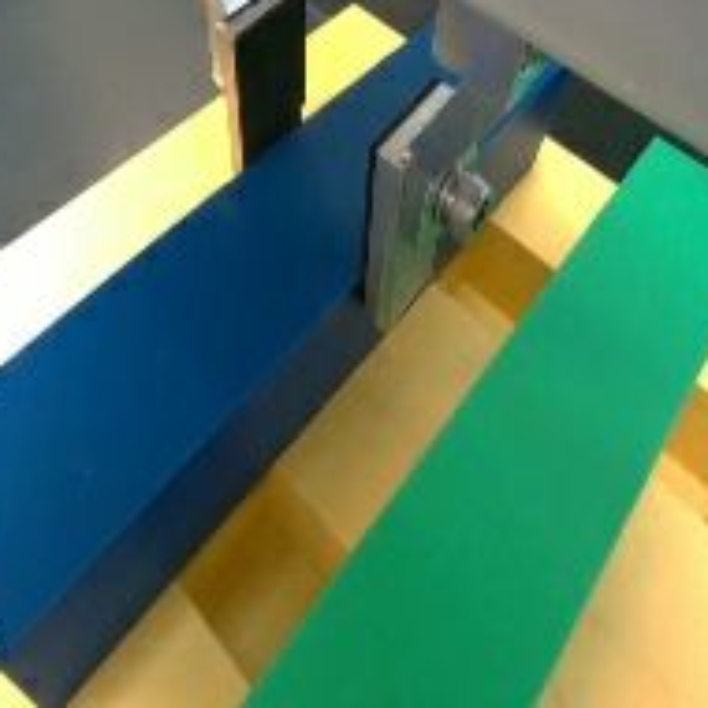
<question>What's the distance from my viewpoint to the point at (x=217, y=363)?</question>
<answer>Roughly 113 mm</answer>
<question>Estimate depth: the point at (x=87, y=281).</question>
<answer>Roughly 168 mm</answer>
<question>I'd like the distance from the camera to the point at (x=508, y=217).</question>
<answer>Roughly 206 mm</answer>
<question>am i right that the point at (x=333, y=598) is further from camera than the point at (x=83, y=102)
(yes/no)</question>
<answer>No</answer>
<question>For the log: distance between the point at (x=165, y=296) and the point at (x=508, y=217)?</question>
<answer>Roughly 129 mm</answer>
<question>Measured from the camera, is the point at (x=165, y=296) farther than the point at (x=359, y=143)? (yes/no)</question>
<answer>No</answer>
